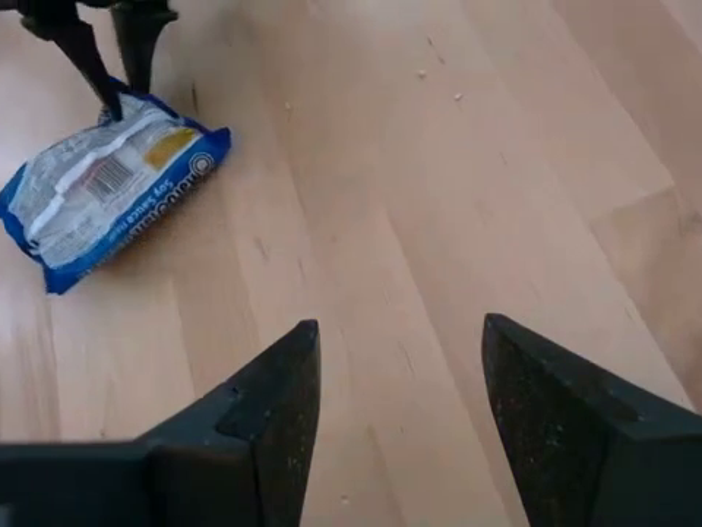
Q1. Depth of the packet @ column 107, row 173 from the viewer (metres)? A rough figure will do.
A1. About 0.31 m.

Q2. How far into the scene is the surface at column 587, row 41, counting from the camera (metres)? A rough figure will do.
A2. The surface at column 587, row 41 sits about 0.28 m away.

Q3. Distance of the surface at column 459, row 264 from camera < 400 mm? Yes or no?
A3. yes

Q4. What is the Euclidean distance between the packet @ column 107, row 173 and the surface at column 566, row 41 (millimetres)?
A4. roughly 298 mm

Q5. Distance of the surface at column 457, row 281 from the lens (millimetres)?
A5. About 256 mm from the camera.

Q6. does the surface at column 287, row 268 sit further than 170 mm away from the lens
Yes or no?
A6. yes

